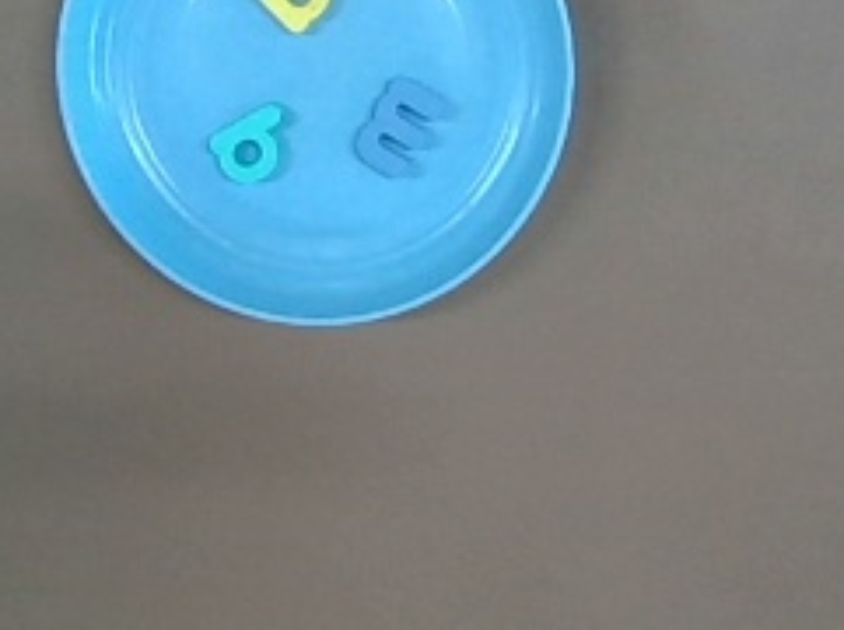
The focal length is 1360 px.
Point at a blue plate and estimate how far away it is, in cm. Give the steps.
Location: (316, 57)
Endpoints: (57, 68), (572, 68)
Span in pixels = 572 - 57 = 515 px
Real span ≈ 19.8 cm
Depth = focal length * real span / span in pixels = 1360 * 19.8 / 515 = 52.3 cm
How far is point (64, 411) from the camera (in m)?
0.56
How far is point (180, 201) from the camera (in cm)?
54.4
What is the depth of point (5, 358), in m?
0.56
